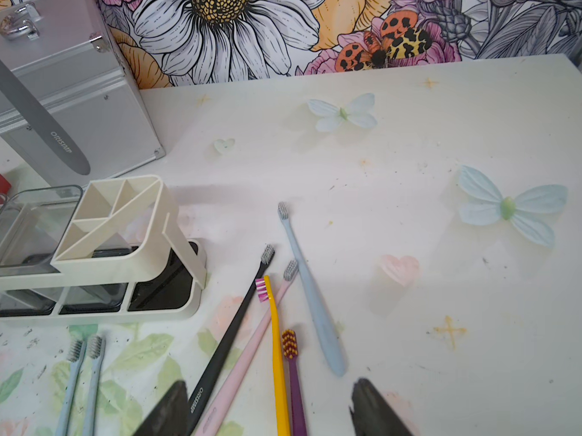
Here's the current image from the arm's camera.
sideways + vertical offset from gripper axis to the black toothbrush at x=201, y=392 left 0.060 m, down 0.142 m
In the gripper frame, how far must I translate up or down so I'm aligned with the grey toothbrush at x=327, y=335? down 0.110 m
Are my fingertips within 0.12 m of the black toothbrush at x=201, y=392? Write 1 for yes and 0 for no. 0
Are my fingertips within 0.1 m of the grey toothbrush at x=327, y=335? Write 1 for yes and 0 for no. 0
